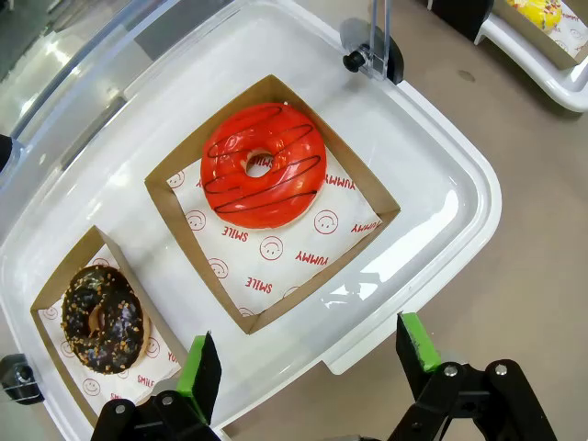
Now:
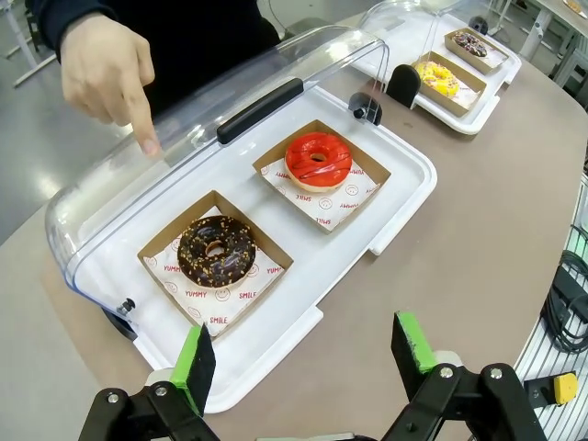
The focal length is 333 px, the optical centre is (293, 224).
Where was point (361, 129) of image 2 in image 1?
[368, 86]
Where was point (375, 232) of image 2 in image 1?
[349, 319]
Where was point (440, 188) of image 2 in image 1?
[505, 224]
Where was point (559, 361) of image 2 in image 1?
out of view
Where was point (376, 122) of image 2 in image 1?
[392, 77]
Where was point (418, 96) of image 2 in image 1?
[489, 23]
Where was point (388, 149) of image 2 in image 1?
[413, 135]
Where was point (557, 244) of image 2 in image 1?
out of view
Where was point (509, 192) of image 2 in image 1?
out of view
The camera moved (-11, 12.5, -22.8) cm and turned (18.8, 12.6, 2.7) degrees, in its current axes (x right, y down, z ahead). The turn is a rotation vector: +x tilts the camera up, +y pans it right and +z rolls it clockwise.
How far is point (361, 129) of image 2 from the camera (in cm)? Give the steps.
In image 1: (368, 86)
Lens distortion: too large to triangulate
Estimated depth ≈ 49.5 cm
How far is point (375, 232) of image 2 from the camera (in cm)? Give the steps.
In image 1: (349, 319)
Lens distortion: small
Corrected for the turn = (349, 319) rotated by (-18.8, -12.6, -2.7) degrees = (286, 451)
Parallax in y = 451 - 232 = 219 px
Pixels from centre = 451 - 224 = 227 px
Depth = (focal length * move down - pixels from centre * move ahead) / parallax = (333 * 12.5 - 227 * (-22.8)) / 219 = (4162.5 - (-5175.6)) / 219 = 9338.1 / 219 = 42.6 cm
